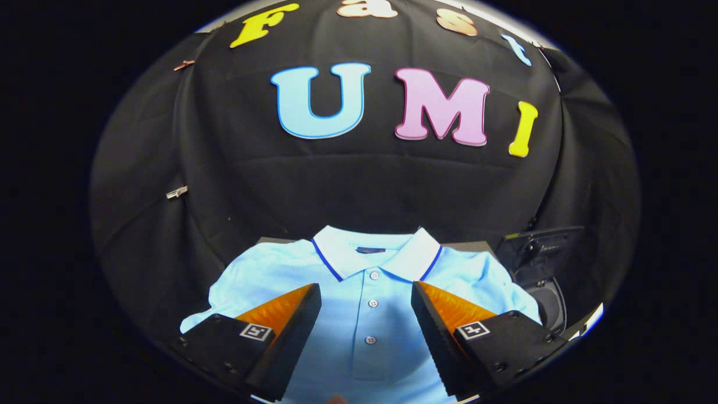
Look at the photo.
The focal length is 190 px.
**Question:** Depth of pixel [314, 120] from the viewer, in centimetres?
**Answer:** 57.9 cm

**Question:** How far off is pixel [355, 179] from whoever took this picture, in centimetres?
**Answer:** 69.5 cm

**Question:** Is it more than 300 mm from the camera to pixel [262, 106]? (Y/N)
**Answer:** Y

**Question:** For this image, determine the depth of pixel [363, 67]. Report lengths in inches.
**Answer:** 19.1 in

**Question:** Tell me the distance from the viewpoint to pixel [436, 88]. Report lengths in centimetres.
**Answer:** 52.1 cm

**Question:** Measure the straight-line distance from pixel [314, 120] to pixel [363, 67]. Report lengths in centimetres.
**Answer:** 27.7 cm

